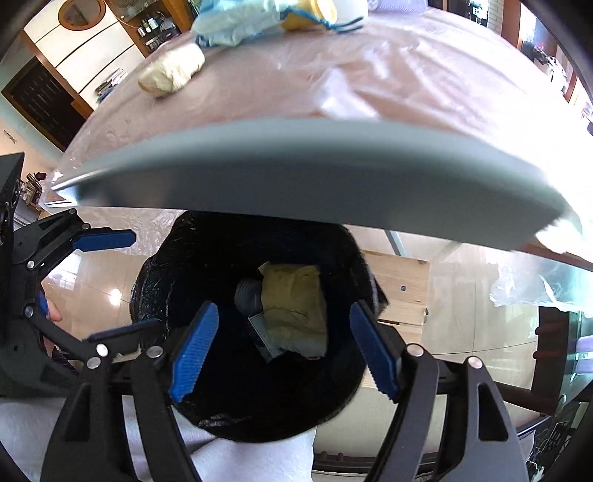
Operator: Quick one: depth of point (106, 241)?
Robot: 15.2 cm
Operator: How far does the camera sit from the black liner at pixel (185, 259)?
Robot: 25.0 cm
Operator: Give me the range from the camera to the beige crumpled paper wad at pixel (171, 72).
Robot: 10.7 cm
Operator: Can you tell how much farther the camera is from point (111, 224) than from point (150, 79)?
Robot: 23.3 cm
